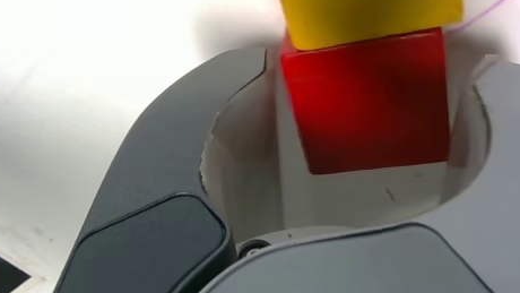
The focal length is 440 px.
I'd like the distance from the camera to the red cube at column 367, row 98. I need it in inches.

4 inches

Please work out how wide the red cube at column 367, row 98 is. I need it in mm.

40 millimetres

